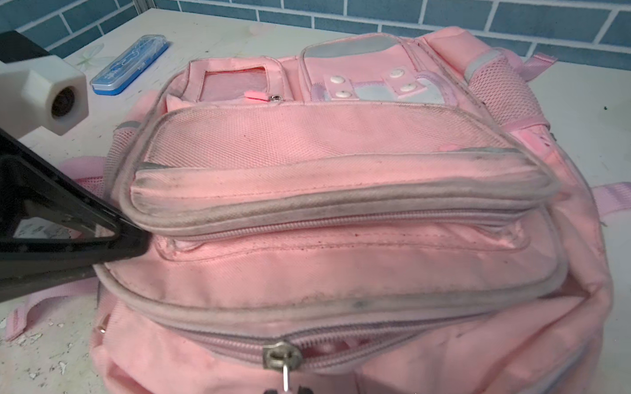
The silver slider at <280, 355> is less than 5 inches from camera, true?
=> yes
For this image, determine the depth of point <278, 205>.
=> about 5 inches
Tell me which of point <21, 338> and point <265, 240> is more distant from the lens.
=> point <21, 338>
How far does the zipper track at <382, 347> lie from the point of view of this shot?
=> about 4 inches
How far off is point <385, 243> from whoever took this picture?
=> about 5 inches
